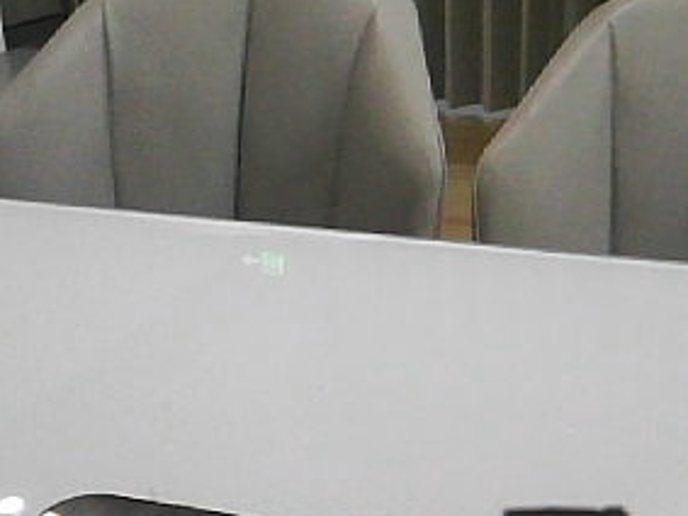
which is deeper pixel (251, 514) or pixel (222, 271)
Answer: pixel (222, 271)
What's the camera's distance to pixel (285, 293)?
Answer: ~33.3 inches
So is pixel (241, 410) further from the camera than 18 inches, would you say? (yes/no)
Answer: yes
Estimate the distance that separates pixel (27, 96) and pixel (93, 475).
Answer: ~27.9 inches
How far is pixel (285, 407) away from pixel (241, 410)?
Answer: ~1.0 inches
What's the z-distance of pixel (285, 407) from the camera?
Answer: ~27.0 inches
Please determine how far apart pixel (251, 514) and pixel (285, 293) are.
Answer: ~11.0 inches
Is pixel (27, 96) or is pixel (93, 475) the farther one from the camera?
Answer: pixel (27, 96)
